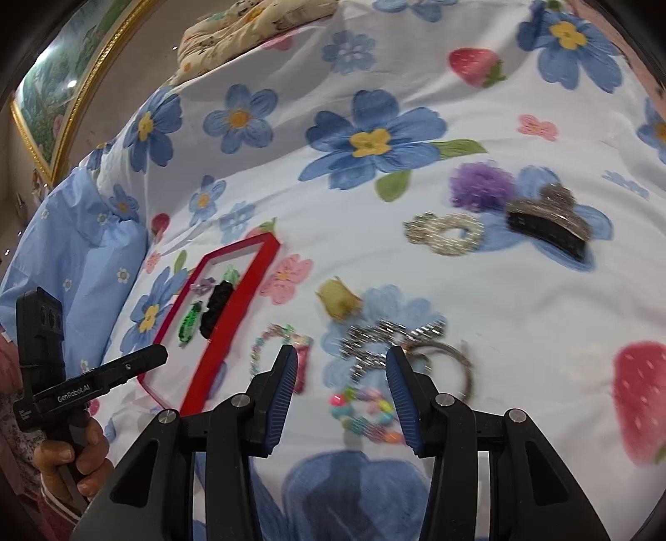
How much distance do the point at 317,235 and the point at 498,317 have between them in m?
0.25

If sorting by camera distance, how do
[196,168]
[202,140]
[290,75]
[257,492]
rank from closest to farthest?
1. [257,492]
2. [290,75]
3. [202,140]
4. [196,168]

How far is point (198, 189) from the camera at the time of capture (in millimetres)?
576

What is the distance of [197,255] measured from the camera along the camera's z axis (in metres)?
0.52

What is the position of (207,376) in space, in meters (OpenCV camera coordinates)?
(-0.152, 0.105, 0.255)

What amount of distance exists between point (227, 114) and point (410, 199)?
0.45 meters

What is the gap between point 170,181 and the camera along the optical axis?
55.5cm

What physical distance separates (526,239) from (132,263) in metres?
0.95

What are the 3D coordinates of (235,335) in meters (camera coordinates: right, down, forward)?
(-0.128, 0.062, 0.299)

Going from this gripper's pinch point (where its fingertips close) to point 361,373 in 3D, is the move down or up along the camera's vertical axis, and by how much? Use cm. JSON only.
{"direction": "down", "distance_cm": 3.6}

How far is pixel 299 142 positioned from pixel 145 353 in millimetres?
484

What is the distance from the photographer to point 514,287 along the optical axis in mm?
173

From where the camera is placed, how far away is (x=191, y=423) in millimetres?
68

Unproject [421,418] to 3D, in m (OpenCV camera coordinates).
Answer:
(0.027, 0.043, 0.071)

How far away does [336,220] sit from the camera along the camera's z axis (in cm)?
33.7

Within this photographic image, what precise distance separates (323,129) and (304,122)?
43 millimetres

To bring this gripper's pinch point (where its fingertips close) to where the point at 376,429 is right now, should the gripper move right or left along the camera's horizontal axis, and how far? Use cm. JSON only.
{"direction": "right", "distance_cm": 2.5}

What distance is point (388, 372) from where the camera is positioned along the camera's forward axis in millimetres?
113

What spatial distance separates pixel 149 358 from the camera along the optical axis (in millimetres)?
160

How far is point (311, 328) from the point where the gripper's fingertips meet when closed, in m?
0.13

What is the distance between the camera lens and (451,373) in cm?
16.2

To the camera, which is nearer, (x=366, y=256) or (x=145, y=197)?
(x=366, y=256)

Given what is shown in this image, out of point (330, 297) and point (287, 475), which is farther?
point (330, 297)

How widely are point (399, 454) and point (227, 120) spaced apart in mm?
637

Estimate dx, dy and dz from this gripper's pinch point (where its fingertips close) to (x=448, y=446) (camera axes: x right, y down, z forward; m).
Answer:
(0.029, 0.008, -0.073)

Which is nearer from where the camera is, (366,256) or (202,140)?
(366,256)

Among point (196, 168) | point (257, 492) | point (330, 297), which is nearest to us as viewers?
point (257, 492)
